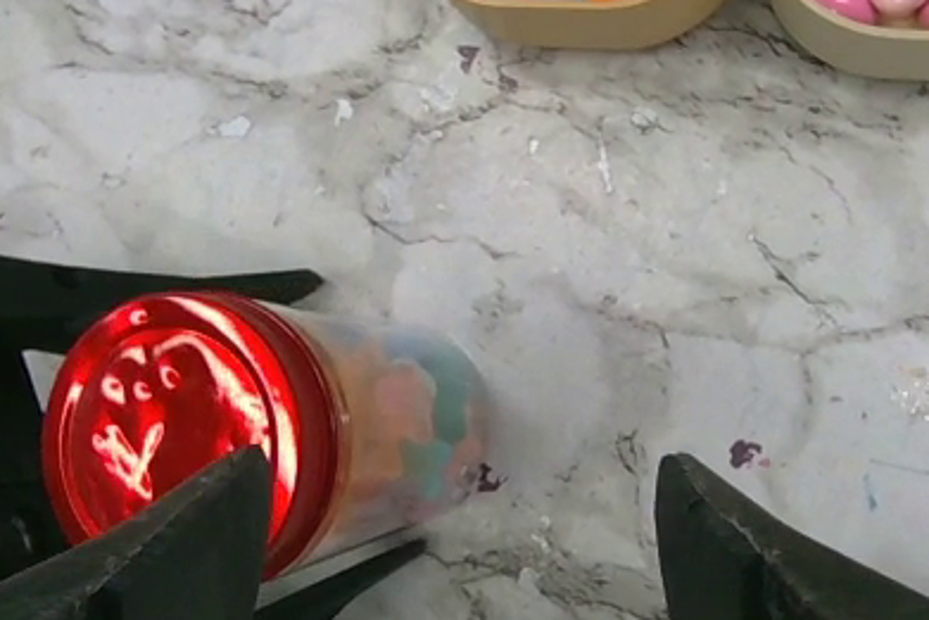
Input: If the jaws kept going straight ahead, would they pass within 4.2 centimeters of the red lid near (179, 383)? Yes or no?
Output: No
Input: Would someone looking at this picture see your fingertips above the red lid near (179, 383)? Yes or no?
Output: No
